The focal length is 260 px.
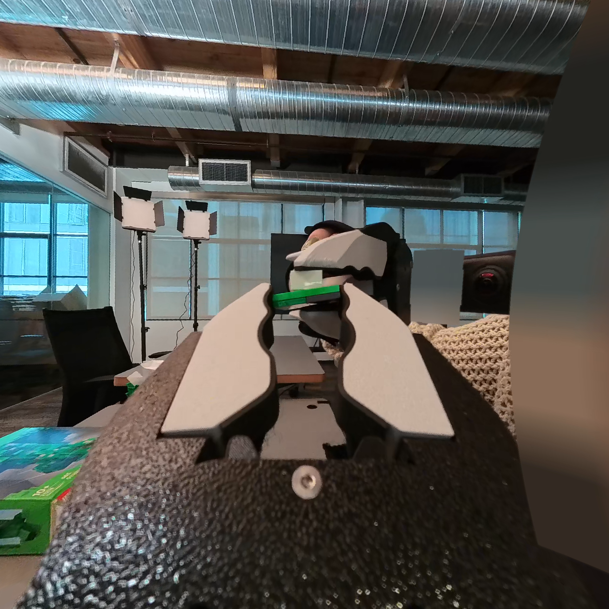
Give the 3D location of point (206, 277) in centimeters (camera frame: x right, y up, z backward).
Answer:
(-167.9, 46.1, -439.9)

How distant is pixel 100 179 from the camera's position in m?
3.581

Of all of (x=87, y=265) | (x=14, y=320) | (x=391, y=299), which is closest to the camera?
(x=391, y=299)

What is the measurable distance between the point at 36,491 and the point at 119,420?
0.517m

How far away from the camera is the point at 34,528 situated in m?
0.351

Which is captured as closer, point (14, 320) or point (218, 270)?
point (14, 320)

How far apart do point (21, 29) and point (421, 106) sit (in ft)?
12.018

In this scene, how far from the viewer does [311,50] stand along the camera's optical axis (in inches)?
71.06

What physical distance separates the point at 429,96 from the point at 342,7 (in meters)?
1.182

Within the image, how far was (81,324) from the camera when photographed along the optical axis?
1299mm

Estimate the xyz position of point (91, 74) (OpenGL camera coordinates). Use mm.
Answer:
(-1724, 1858, -2066)

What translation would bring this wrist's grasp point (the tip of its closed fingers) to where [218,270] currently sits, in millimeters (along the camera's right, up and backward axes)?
(-1488, 575, -4270)

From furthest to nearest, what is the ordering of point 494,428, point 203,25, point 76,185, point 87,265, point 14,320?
point 87,265 → point 76,185 → point 14,320 → point 203,25 → point 494,428

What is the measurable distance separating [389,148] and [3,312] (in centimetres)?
514.4

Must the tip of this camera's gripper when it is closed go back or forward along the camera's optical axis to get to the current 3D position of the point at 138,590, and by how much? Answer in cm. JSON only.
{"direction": "back", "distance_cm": 10.6}

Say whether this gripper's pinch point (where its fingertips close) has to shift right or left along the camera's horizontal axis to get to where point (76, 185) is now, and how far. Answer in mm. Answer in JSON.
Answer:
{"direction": "left", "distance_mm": 2871}

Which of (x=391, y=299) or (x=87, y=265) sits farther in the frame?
(x=87, y=265)

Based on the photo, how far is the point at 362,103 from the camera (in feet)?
7.445

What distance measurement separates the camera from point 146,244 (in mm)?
4276

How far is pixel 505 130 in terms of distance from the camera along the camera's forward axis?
8.165 feet

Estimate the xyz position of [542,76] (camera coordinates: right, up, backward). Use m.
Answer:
(2.309, 2.213, -2.478)

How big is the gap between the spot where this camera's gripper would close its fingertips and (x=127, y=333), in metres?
4.861

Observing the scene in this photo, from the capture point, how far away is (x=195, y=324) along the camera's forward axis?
2116 mm

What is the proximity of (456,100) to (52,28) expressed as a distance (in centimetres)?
368.9

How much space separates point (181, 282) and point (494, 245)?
5.560 metres

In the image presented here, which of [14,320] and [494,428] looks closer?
[494,428]

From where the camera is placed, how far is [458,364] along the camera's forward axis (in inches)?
13.06
